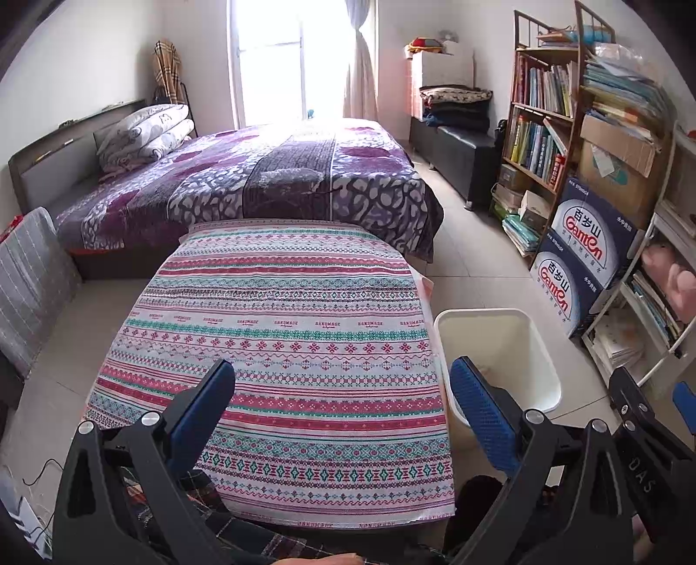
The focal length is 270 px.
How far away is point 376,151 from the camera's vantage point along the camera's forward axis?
0.920m

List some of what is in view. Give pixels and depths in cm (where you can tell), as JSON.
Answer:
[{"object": "worktop", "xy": [278, 330], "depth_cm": 43.3}, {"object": "bright window", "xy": [278, 57]}, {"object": "bed", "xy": [260, 173], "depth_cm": 76.0}]

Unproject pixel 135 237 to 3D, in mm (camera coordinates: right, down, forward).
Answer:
(-770, -187, 767)

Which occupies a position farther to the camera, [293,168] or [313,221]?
[293,168]

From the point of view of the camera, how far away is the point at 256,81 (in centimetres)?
202.6

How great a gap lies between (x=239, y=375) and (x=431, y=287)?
1.340ft

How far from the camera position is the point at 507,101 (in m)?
1.184

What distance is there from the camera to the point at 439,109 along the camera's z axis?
1516 mm

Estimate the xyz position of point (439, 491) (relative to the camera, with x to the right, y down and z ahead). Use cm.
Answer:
(11.7, 24.8, 24.1)

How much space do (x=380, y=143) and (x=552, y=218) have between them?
79.4 centimetres

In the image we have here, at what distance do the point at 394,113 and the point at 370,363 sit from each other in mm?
2610

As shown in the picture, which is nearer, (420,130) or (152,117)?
(152,117)

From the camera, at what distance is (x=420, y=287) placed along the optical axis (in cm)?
50.9

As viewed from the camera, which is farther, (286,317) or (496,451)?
(286,317)

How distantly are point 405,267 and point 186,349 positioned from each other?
457 millimetres

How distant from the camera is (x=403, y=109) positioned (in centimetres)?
216.2

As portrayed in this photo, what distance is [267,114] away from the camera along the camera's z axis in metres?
2.293

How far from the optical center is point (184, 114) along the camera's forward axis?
1.507 metres
